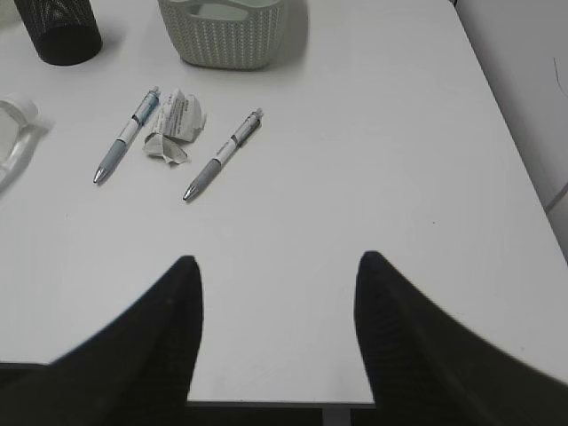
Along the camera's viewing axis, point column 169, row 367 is 0.090 metres out.
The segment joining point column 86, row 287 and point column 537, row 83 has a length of 0.519 metres.
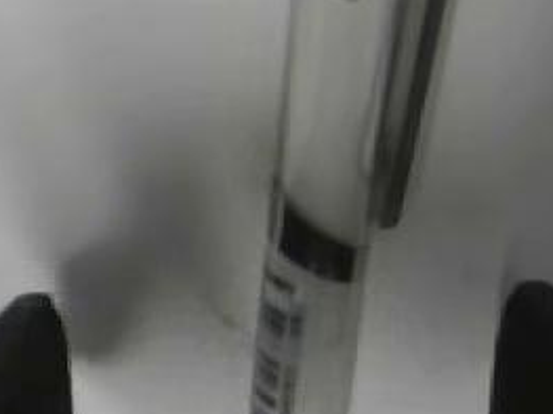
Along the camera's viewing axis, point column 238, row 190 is 0.115 metres out.
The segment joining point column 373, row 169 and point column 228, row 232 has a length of 0.020 metres.
